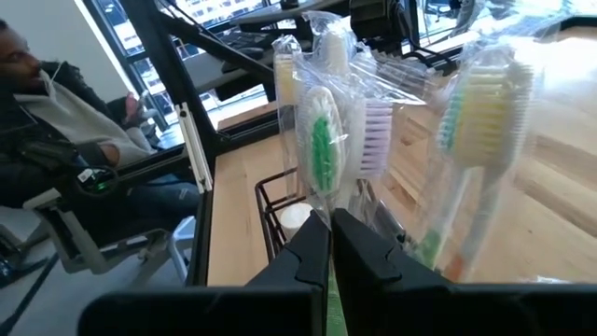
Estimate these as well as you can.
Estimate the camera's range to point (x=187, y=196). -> 106.3 cm.
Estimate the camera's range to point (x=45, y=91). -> 106.8 cm.
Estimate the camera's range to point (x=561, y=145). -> 31.5 cm.
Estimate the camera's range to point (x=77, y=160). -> 51.5 cm.
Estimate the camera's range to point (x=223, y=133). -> 53.8 cm.
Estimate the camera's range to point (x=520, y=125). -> 8.2 cm.
